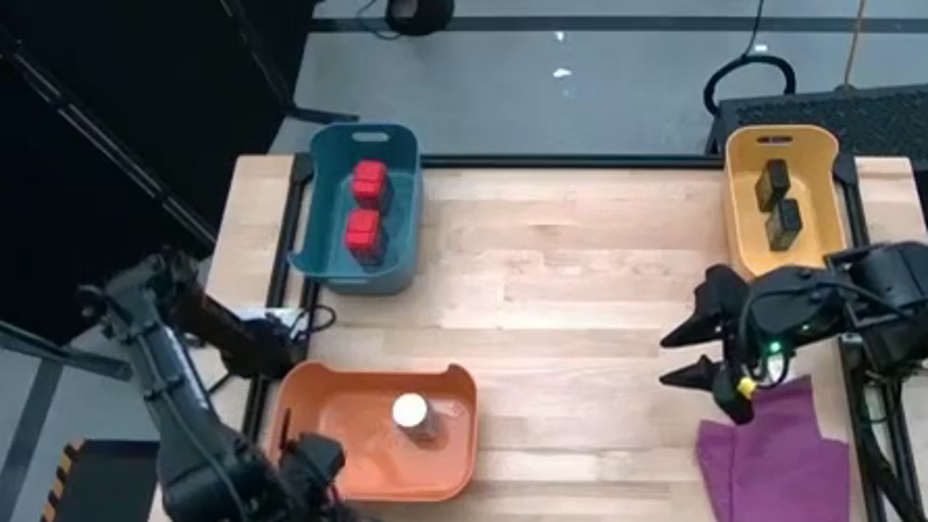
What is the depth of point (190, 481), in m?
0.53
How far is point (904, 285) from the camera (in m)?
0.60
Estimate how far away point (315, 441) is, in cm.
70.6
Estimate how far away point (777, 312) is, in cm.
59.2
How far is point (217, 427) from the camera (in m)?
0.55
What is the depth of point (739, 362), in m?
0.69
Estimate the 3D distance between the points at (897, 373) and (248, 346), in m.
0.87
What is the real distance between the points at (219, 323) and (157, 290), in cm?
18.8
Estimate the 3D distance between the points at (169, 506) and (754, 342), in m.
0.55
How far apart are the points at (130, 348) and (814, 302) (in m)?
0.60
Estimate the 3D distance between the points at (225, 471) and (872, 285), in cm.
58.7
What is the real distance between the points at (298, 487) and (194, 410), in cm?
14.4
